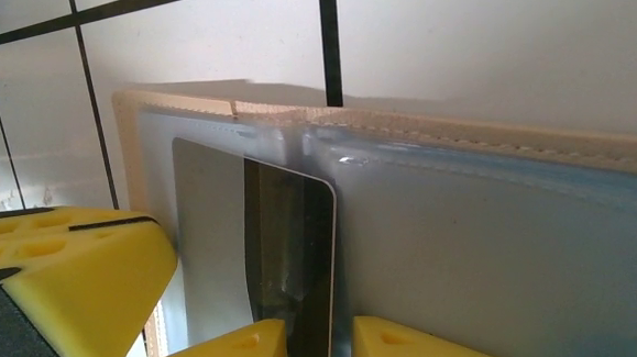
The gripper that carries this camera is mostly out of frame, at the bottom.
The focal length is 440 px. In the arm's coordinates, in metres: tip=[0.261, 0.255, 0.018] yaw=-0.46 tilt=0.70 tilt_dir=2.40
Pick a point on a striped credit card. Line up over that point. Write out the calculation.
Striped credit card: at (290, 264)
Going straight down, the gripper lands at: (326, 335)
Offset right in the picture ≈ -0.010 m
Offset up in the picture ≈ 0.014 m
Picture right, in the arm's axes = (cos(yaw), sin(yaw)) = (cos(-0.46), sin(-0.46)) = (0.896, -0.444)
Picture up, in the arm's axes = (-sin(yaw), cos(yaw)) = (0.444, 0.896)
Move = offset right · picture right + offset up · picture up = -0.010 · (0.896, -0.444) + 0.014 · (0.444, 0.896) = (-0.003, 0.017) m
New position = tip + move = (0.261, 0.255) + (-0.003, 0.017) = (0.258, 0.272) m
Distance to move = √((-0.003)² + 0.017²) = 0.017 m
Lined up already (within 0.02 m)? 0.017 < 0.02, so yes
